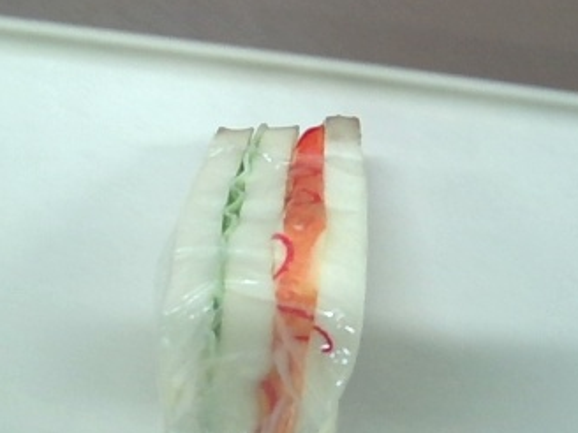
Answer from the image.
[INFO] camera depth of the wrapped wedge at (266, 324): 14 centimeters.
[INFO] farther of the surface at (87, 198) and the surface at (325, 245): The surface at (87, 198).
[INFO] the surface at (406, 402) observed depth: 25 centimeters.
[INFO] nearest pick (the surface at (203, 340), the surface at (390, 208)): The surface at (203, 340).
